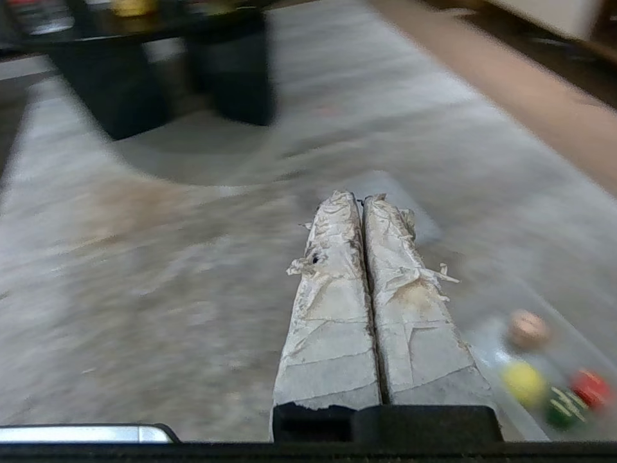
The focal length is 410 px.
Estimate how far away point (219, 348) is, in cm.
80.8
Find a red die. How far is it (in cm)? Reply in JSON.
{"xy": [589, 384], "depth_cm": 65.6}
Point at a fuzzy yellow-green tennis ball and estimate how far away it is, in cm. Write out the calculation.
Location: (523, 380)
Edges: (512, 395), (537, 371)
Span in the image = √((537 − 512)² + (395 − 371)²) = 35 px
Physical span ≈ 5.7 cm
Depth = focal length × physical span ÷ span in the image = 410 × 5.7 ÷ 35 = 66.8 cm
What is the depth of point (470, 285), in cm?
86.9
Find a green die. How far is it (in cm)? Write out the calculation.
Location: (569, 412)
Edges: (565, 430), (571, 391)
Span in the image = √((571 − 565)² + (430 − 391)²) = 39 px
Physical span ≈ 6.0 cm
Depth = focal length × physical span ÷ span in the image = 410 × 6.0 ÷ 39 = 63.1 cm
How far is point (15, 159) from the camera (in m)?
1.322
